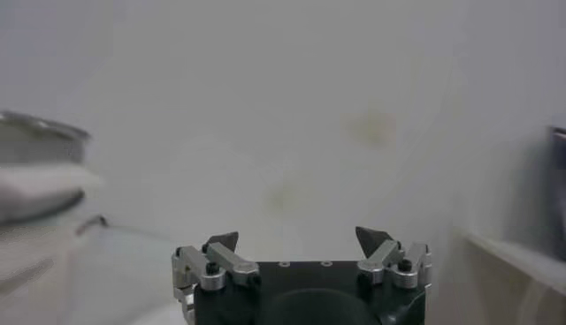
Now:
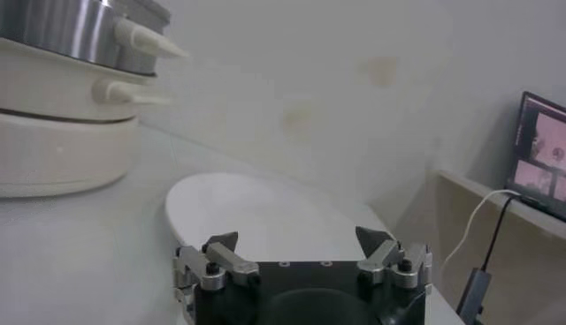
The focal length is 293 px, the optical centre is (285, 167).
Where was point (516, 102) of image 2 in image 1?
[540, 141]
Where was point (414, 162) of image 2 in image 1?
[432, 229]
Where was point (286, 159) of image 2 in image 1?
[278, 246]
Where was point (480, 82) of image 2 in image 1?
[491, 126]
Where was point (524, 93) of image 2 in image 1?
[549, 128]
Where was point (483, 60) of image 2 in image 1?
[488, 101]
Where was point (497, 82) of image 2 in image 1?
[511, 123]
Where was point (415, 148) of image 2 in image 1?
[429, 212]
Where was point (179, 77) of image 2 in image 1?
[147, 172]
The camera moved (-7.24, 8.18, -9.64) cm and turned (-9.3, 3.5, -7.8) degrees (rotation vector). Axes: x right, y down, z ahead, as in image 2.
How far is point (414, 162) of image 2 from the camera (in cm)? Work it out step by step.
Same point in image 1: (432, 229)
Lens distortion: small
Without the rotation = (432, 229) rotated by (9.3, -3.5, 7.8) degrees = (401, 197)
Parallax in y = 197 - 162 = 35 px
Pixels from centre = 197 - 167 = 30 px
Depth = (focal length * move down - pixels from centre * move ahead) / parallax = (293 * 8.18 - 30 * (-9.64)) / 35 = (2396.74 - (-289.2)) / 35 = 2685.94 / 35 = 76.7 cm
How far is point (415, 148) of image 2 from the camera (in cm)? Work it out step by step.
Same point in image 1: (429, 212)
Lens distortion: small
Without the rotation = (429, 212) rotated by (9.3, -3.5, 7.8) degrees = (401, 181)
Parallax in y = 181 - 148 = 33 px
Pixels from centre = 181 - 167 = 14 px
Depth = (focal length * move down - pixels from centre * move ahead) / parallax = (293 * 8.18 - 14 * (-9.64)) / 33 = (2396.74 - (-134.96)) / 33 = 2531.7 / 33 = 76.7 cm
